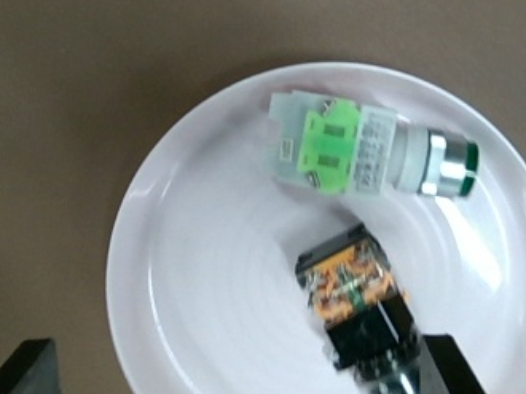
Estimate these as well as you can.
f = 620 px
If the hand keeps moving straight where it points, how far until the fingertips are level with the white-looking plate seen at [212, 281]? Report lengths in mm. Number only. 97
Relative to the gripper, how far over to the left or right is the white-looking plate seen at [212, 281]? Report lengths in mm. 17 to the left
Can you tell me the distance from the gripper's fingers to the switch seen at [357, 310]? Report lengths in mm. Number only. 85
